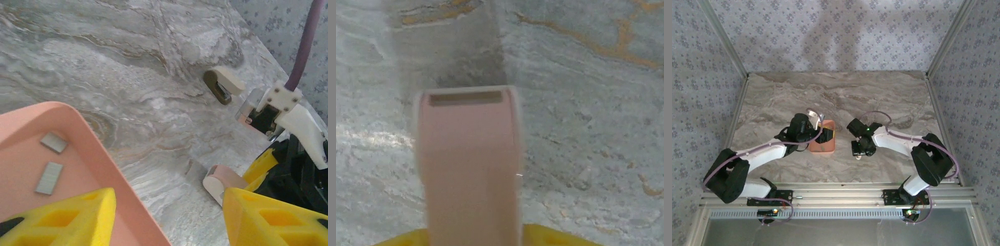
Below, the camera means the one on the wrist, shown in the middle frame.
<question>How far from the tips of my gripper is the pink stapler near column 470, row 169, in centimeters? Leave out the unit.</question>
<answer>3.0</answer>
